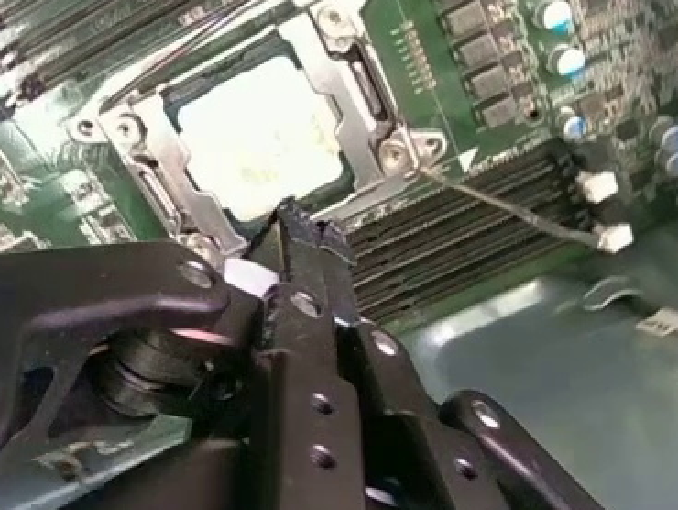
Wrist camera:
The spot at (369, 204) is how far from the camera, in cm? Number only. 24.5
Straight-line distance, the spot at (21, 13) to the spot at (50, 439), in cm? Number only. 15.2
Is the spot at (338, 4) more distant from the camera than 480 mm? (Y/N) N.
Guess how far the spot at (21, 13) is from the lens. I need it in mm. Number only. 201
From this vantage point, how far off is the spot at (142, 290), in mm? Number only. 99
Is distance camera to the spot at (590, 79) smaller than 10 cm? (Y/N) N.
